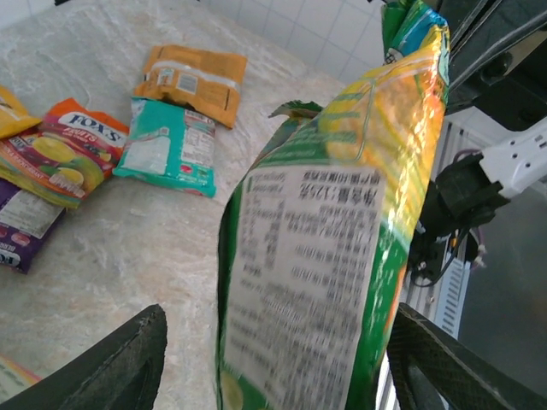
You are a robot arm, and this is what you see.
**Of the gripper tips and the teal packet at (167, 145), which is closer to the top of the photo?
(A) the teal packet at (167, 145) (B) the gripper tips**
(A) the teal packet at (167, 145)

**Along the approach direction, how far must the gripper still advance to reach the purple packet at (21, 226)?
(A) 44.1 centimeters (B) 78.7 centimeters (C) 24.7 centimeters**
(C) 24.7 centimeters

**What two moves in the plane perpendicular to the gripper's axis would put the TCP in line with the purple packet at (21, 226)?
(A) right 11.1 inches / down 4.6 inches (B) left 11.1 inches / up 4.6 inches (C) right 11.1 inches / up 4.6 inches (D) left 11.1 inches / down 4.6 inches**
(D) left 11.1 inches / down 4.6 inches

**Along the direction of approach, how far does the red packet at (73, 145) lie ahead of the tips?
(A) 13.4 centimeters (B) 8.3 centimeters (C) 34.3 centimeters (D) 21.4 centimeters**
(C) 34.3 centimeters

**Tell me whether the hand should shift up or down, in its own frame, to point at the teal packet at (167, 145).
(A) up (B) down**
(B) down

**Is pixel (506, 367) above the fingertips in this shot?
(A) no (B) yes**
(A) no

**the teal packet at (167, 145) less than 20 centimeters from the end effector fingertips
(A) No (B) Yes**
(A) No

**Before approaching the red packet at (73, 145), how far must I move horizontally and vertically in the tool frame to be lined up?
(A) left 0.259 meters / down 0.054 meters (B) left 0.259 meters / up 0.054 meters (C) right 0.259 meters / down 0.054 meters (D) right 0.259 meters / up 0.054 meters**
(A) left 0.259 meters / down 0.054 meters

